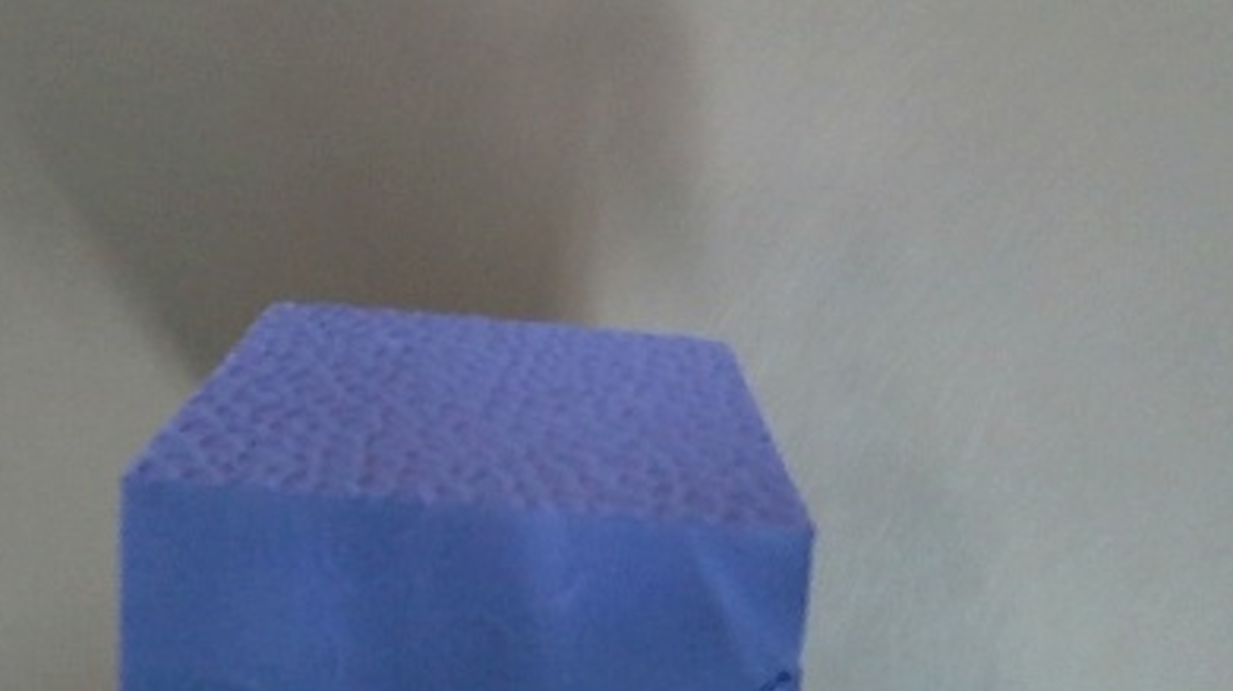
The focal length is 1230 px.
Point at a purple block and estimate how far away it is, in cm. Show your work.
Location: (465, 572)
Endpoints: (124, 651), (799, 651)
Size in the image = 799 - 124 = 675 px
True size ≈ 5.8 cm
Distance from the camera = focal length · true size / size in the image = 1230 · 5.8 / 675 = 10.6 cm
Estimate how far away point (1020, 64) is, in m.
0.194
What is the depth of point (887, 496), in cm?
21.7
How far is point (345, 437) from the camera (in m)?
0.114
